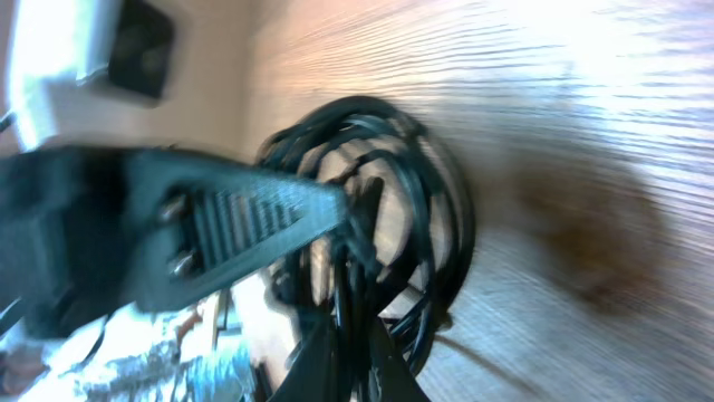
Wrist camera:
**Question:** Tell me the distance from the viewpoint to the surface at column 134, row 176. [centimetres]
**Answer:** 12.7 cm

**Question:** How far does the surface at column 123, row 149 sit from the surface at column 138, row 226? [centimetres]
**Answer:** 2.8 cm

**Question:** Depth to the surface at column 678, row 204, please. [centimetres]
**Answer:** 9.3 cm

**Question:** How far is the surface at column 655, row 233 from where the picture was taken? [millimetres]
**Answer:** 97 mm

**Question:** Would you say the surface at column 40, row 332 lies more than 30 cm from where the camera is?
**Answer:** no

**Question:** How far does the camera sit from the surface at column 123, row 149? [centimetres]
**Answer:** 12.8 cm

